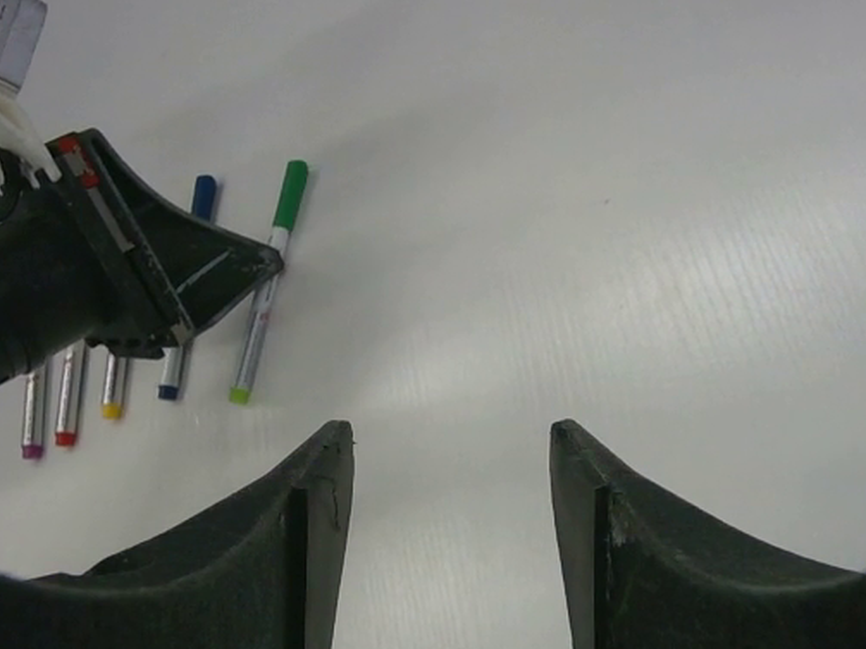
Is the green cap at (293, 190) sitting left or right of the fingertips? -> Left.
find the forward offset of the green cap at (293, 190) from the fingertips along the gripper's pointing direction
Roughly is fine. -> 24 centimeters.
